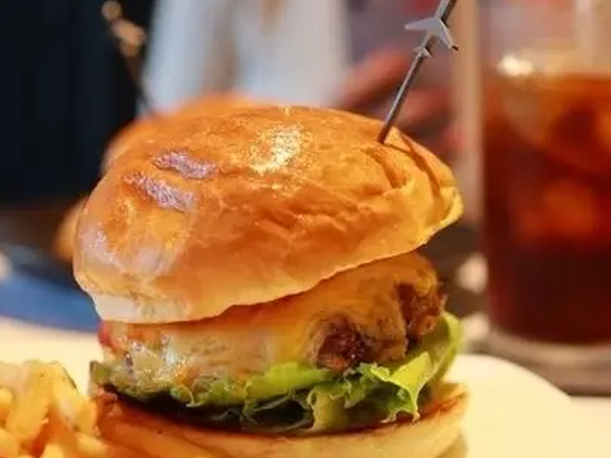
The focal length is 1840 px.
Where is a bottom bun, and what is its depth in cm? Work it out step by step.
Location: (334, 446)
Edges: (126, 416), (460, 434)
Size in the image = √((460 - 126)² + (434 - 416)²) = 334 px
Real size ≈ 9.4 cm
Distance = focal length · real size / size in the image = 1840 · 9.4 / 334 = 51.8 cm
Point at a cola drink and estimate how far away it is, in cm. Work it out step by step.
Location: (575, 201)
Edges: (557, 343), (593, 75)
Size in the image = √((593 - 557)² + (343 - 75)²) = 270 px
Real size ≈ 10.3 cm
Distance = focal length · real size / size in the image = 1840 · 10.3 / 270 = 70.2 cm
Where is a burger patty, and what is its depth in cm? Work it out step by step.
Location: (287, 331)
Edges: (110, 364), (443, 298)
Size in the image = √((443 - 110)² + (364 - 298)²) = 339 px
Real size ≈ 9.6 cm
Distance = focal length · real size / size in the image = 1840 · 9.6 / 339 = 52.1 cm
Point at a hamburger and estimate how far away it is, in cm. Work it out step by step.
Location: (278, 290)
Edges: (119, 158), (455, 437)
Size in the image = √((455 - 119)² + (437 - 158)²) = 437 px
Real size ≈ 12.2 cm
Distance = focal length · real size / size in the image = 1840 · 12.2 / 437 = 51.4 cm
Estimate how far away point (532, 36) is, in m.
0.70
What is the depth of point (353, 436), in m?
0.51
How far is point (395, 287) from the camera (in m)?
0.53
